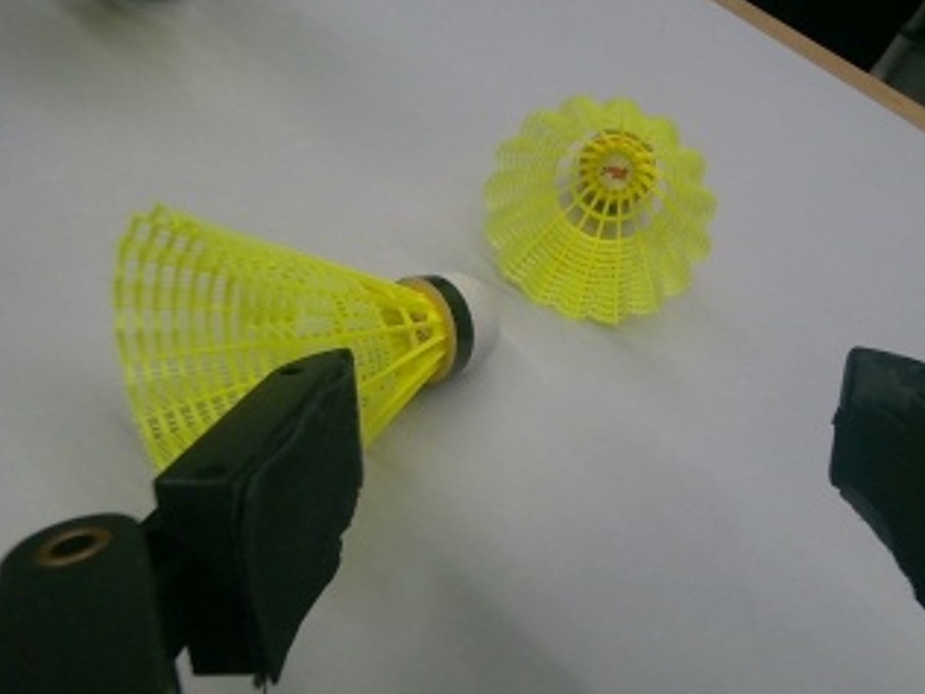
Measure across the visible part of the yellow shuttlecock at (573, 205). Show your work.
Physical size: about 6.1 cm
Edge pixels: (488, 193), (703, 224)
Size in the image = sqrt((703 - 488)^2 + (224 - 193)^2) = 217 px
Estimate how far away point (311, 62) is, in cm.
24.3
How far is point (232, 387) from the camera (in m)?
0.12
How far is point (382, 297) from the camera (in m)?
0.14
